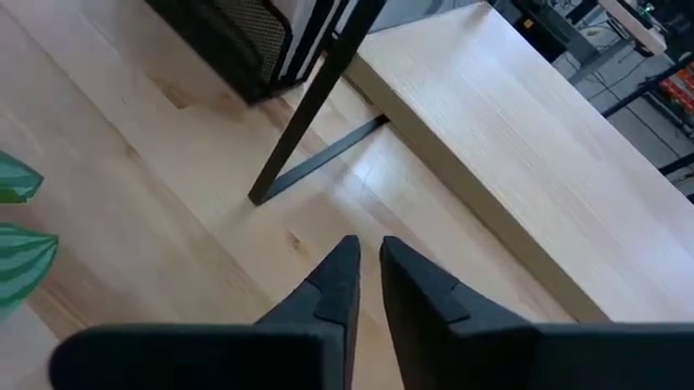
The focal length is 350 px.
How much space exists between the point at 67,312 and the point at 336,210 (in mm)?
185

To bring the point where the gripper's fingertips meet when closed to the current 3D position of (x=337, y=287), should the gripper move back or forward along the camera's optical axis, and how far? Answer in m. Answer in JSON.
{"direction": "back", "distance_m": 0.038}

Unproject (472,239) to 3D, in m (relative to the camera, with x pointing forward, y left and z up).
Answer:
(0.358, -0.129, -0.047)

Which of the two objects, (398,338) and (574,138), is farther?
(574,138)

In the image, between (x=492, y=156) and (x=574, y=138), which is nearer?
(x=492, y=156)

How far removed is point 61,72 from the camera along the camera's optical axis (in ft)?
0.804

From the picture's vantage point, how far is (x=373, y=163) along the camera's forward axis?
347 millimetres

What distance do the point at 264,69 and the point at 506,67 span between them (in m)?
0.189

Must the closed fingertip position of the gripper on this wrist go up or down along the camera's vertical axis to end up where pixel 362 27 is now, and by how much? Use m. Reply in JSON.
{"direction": "up", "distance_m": 0.087}

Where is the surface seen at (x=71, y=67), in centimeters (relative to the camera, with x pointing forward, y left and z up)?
(25.0, 19.6, 9.1)

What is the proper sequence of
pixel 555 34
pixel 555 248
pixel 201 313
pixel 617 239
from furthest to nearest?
pixel 555 34 > pixel 201 313 > pixel 617 239 > pixel 555 248

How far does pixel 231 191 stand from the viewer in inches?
10.23

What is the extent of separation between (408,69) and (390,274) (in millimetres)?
116

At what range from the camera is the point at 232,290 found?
0.735 feet

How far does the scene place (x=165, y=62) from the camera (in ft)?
0.956

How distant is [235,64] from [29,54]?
0.140m

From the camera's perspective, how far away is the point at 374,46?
0.167m

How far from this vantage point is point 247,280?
23.2 cm

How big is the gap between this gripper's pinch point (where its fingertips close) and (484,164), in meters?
0.079

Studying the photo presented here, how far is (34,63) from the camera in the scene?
240 mm

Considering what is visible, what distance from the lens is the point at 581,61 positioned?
2300mm

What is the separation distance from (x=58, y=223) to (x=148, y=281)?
0.059 m

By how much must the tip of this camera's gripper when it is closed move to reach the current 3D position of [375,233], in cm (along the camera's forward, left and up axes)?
(19.4, -1.6, -1.5)

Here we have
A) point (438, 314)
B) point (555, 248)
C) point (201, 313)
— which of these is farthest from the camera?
point (201, 313)

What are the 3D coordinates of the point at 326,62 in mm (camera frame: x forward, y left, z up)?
(159, 8, 60)

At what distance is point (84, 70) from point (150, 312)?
0.605 ft

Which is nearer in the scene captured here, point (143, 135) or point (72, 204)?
point (72, 204)
